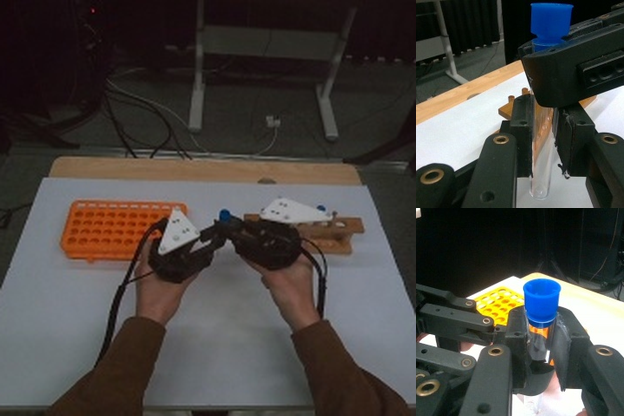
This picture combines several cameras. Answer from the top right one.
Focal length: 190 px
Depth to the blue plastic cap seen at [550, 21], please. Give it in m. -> 0.068 m
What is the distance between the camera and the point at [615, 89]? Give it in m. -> 0.431 m
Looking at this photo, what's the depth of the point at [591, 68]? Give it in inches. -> 2.7 in
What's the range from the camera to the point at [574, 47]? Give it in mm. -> 68 mm
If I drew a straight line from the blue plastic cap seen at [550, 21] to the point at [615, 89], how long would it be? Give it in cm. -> 42.0 cm
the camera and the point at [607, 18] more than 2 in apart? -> yes
